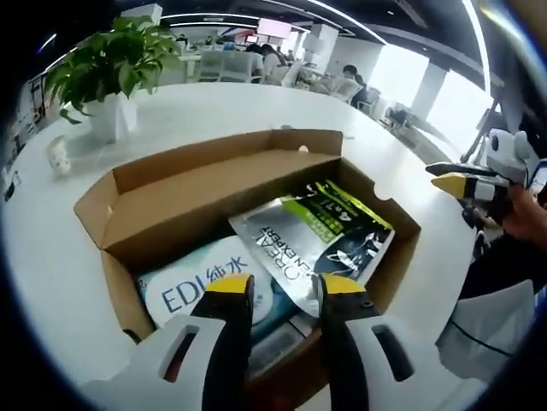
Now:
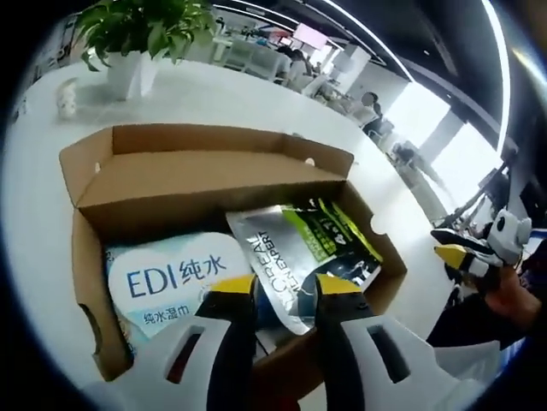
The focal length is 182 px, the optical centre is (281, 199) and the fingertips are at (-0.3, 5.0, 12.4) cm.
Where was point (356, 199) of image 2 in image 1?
[355, 173]
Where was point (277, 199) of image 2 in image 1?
[275, 194]
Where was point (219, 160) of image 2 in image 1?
[215, 172]
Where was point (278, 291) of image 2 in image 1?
[291, 278]
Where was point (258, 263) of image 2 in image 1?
[267, 256]
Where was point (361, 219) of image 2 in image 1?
[364, 191]
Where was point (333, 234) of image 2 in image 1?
[337, 213]
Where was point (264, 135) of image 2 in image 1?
[253, 137]
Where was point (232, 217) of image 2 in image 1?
[236, 221]
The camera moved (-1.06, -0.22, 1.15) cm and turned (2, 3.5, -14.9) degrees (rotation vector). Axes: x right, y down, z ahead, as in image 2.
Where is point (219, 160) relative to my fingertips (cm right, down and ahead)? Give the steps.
Same point in image 1: (215, 172)
Lens distortion: small
Corrected for the turn = (215, 172) rotated by (-2, -3.5, 14.9) degrees = (211, 160)
Shift in x = 211 - 219 = -8 px, too small to triangulate
Estimated depth ≈ 20.5 cm
Right of the camera ≈ -7.4 cm
Down from the camera ≈ -4.6 cm
Offset = (right, down, depth) - fingertips = (-7.4, -4.6, 20.5) - (-0.3, 5.0, 12.4) = (-7.1, -9.6, 8.1) cm
Between the fingers? no
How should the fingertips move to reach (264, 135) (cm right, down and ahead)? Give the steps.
Same point in image 1: (253, 137)
Lens distortion: small
Corrected for the turn = (253, 137) rotated by (-2, -3.5, 14.9) degrees = (258, 137)
Shift in x = 258 - 264 = -6 px, too small to triangulate
Estimated depth ≈ 30.3 cm
Right of the camera ≈ -3.0 cm
Down from the camera ≈ -11.0 cm
Offset = (right, down, depth) - fingertips = (-3.0, -11.0, 30.3) - (-0.3, 5.0, 12.4) = (-2.7, -16.0, 17.9) cm
Between the fingers? no
